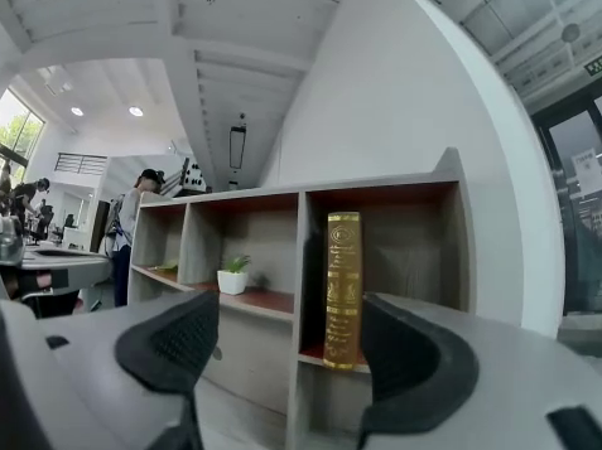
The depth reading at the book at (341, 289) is 0.239 metres.
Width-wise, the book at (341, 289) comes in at 0.046 metres.
